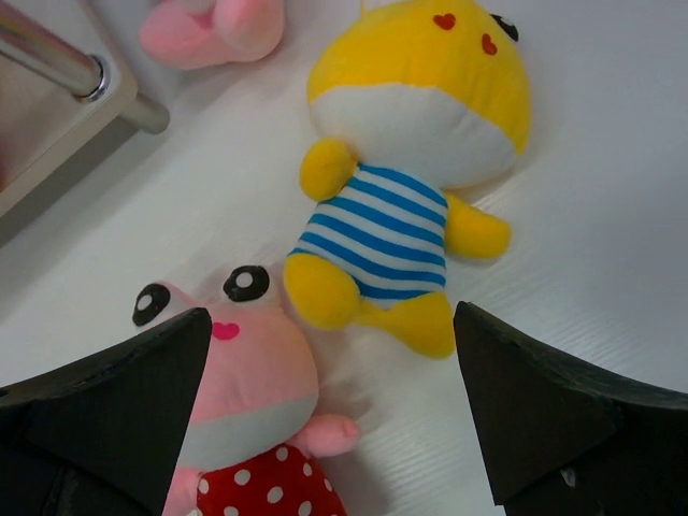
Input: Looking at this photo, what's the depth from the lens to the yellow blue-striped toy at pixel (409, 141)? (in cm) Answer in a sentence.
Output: The camera is separated from the yellow blue-striped toy at pixel (409, 141) by 20.5 cm.
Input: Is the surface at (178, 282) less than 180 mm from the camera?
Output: No.
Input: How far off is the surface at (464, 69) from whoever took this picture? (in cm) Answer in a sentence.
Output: In this image, the depth of the surface at (464, 69) is roughly 19.7 cm.
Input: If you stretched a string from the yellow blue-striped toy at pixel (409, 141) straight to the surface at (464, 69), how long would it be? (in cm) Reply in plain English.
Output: Straight-line distance, the yellow blue-striped toy at pixel (409, 141) to the surface at (464, 69): 4.1 cm.
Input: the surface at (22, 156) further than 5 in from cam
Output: Yes.
